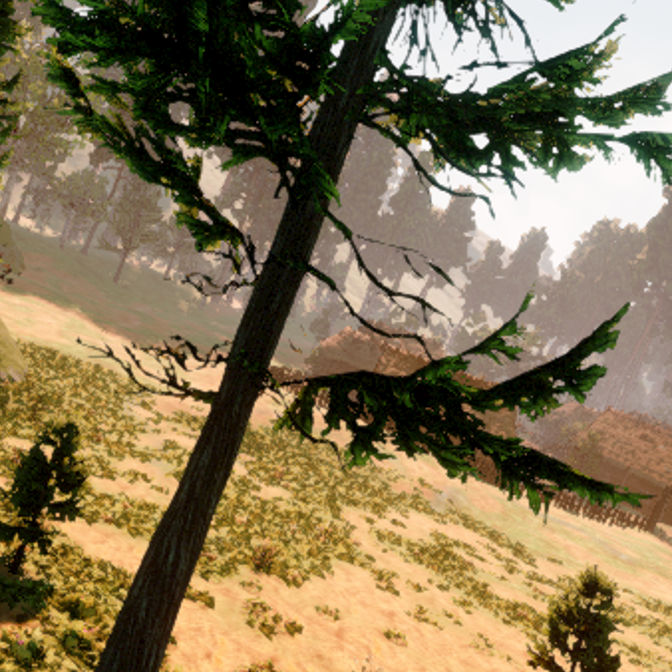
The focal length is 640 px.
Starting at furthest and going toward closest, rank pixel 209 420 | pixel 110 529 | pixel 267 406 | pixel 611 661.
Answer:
pixel 267 406 > pixel 110 529 > pixel 611 661 > pixel 209 420

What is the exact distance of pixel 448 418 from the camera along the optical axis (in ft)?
28.5

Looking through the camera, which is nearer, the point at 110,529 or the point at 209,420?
the point at 209,420

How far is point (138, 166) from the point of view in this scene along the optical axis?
31.7ft

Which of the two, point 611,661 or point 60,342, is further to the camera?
point 60,342

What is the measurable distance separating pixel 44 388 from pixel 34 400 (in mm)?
1720

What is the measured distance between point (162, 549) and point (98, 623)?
13.5 ft

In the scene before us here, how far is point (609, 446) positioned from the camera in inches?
2789

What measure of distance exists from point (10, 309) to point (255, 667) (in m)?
36.0

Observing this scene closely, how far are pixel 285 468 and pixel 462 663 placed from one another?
42.4 ft

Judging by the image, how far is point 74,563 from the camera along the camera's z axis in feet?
49.7

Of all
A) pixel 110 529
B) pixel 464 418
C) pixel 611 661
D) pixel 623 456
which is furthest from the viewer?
pixel 623 456

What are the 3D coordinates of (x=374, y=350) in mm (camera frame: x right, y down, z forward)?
(3612, 1262, 70058)

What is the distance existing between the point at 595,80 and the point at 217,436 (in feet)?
25.5

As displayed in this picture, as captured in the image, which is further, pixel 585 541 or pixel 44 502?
pixel 585 541

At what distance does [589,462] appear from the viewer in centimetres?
6972

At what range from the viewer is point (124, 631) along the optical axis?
10.1 meters

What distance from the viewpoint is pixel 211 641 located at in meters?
14.7

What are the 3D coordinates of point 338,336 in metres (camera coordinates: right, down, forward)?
(-0.14, -0.19, 70.92)

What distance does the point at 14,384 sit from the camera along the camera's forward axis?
1100 inches

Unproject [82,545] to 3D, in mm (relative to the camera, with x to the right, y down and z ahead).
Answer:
(-6662, 5420, 16312)

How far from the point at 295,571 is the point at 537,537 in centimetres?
2382

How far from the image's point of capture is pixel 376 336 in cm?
7741
